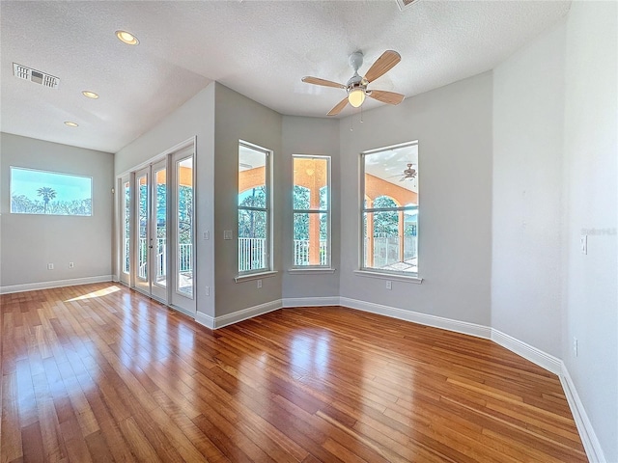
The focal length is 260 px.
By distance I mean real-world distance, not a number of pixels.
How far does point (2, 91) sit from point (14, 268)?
11.0ft

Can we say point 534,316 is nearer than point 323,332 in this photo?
Yes

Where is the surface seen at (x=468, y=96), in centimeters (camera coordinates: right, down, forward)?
(186, -156, 303)

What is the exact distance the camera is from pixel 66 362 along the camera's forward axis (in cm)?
234

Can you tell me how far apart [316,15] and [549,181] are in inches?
97.8

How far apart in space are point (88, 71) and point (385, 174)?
3815 millimetres

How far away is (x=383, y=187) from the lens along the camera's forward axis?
150 inches

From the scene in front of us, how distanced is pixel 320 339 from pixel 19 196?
6.24m

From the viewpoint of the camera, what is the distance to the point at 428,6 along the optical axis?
2064 mm

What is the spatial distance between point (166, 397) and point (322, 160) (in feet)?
11.5

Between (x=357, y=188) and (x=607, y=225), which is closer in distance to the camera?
(x=607, y=225)

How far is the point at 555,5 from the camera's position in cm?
206

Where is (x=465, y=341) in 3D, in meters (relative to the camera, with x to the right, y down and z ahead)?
(1.69, 1.19, 2.81)

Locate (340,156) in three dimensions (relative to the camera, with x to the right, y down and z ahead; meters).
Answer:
(0.50, -1.18, 4.12)

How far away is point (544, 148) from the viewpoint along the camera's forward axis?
236 centimetres

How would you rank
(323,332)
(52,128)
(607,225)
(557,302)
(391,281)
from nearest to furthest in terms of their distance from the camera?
(607,225) → (557,302) → (323,332) → (391,281) → (52,128)

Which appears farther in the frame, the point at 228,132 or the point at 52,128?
the point at 52,128

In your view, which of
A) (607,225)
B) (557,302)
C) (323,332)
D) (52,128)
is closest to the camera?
(607,225)

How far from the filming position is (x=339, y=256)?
4.14 m

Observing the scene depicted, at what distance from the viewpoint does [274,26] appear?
227 cm

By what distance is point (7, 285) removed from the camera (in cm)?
480

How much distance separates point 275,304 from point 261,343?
1.19m

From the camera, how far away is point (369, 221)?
3934 millimetres
